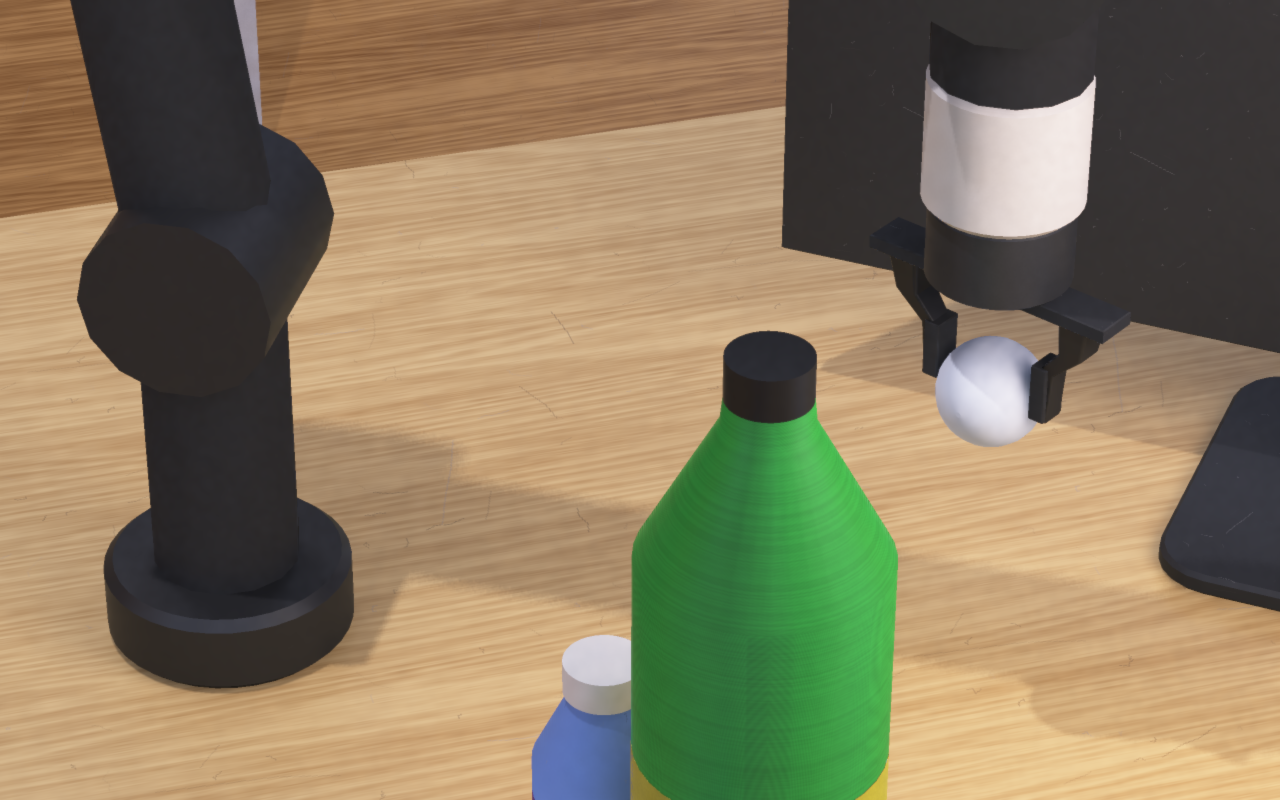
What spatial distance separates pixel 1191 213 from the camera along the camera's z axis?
65.58 inches

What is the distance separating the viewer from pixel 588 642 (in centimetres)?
140.1

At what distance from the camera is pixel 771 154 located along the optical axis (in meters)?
1.98

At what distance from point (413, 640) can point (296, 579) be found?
0.06 m

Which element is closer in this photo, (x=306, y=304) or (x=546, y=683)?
(x=546, y=683)

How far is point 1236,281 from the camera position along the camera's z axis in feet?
5.49

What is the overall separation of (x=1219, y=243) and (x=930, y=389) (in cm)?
18.4

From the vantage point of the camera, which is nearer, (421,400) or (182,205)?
(182,205)

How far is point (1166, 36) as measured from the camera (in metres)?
1.63

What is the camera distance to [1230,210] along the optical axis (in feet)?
5.44

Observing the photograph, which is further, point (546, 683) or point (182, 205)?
point (546, 683)

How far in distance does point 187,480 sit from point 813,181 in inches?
12.94

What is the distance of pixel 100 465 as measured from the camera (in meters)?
1.75

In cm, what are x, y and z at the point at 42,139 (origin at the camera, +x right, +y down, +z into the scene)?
(-54.4, -23.7, 356.2)

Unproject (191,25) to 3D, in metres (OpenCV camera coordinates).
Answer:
(-0.169, -0.141, 1.471)

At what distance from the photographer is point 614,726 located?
1.39m

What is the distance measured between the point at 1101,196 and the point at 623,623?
275 millimetres
